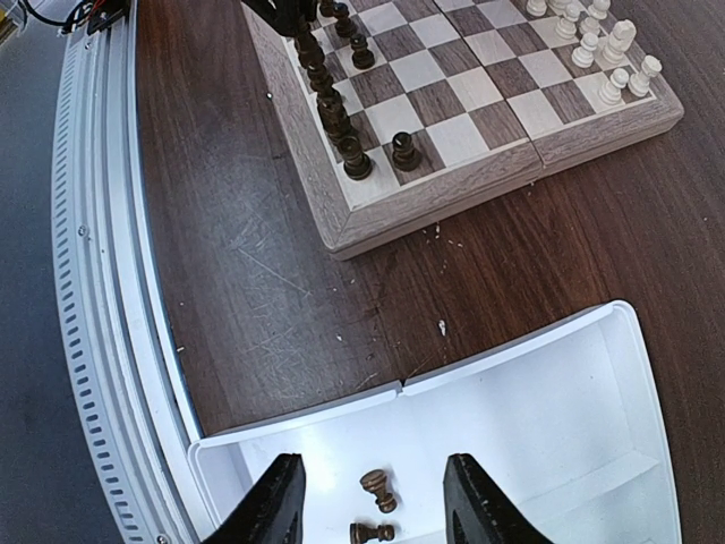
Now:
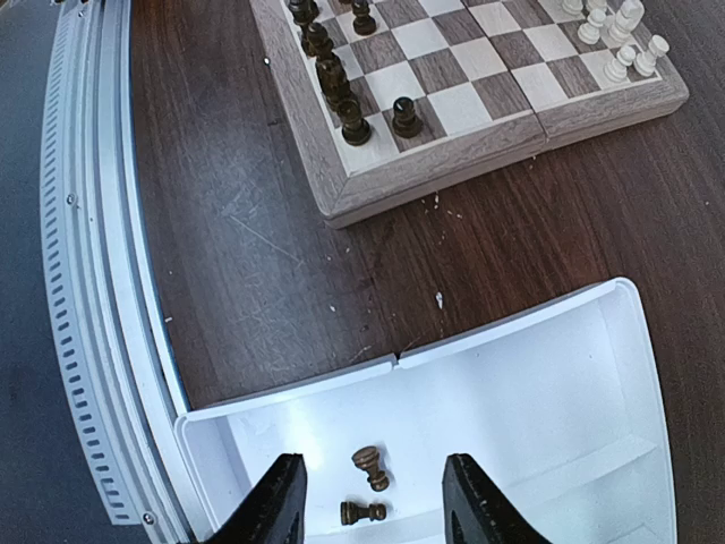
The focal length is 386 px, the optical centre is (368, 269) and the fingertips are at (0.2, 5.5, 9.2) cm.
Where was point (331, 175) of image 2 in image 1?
[334, 209]
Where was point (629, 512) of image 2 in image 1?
[636, 526]
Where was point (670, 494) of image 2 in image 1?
[673, 509]
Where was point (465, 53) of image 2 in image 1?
[461, 84]
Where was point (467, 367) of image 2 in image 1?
[470, 392]
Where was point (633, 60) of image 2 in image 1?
[627, 82]
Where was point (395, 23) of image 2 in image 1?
[393, 55]
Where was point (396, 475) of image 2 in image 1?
[404, 498]
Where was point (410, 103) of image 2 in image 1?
[408, 138]
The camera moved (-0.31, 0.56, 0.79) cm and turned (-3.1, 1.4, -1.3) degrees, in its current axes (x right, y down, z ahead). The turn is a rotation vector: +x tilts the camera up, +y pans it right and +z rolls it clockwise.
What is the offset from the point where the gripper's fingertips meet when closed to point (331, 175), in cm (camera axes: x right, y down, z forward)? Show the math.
In image 1: (334, 209)
Lens distortion: too large to triangulate
Depth ≈ 21.7 cm
Right of the camera = (x - centre x) · depth / focal length = (331 - 368) · 21.7 / 386 = -2.1 cm
Down from the camera = (y - centre y) · depth / focal length = (175 - 269) · 21.7 / 386 = -5.3 cm
Offset = (right, down, depth) - fingertips = (-2.1, -5.3, 21.7) - (0.2, 5.5, 9.2) = (-2.3, -10.8, 12.5) cm
Between the fingers? no
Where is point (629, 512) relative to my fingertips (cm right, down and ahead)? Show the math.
In image 1: (636, 526)
Lens distortion: too large to triangulate
Depth ≈ 18.4 cm
Right of the camera ≈ 17.9 cm
Down from the camera ≈ 16.7 cm
Offset = (right, down, depth) - fingertips = (17.9, 16.7, 18.4) - (0.2, 5.5, 9.2) = (17.7, 11.2, 9.2) cm
Between the fingers? no
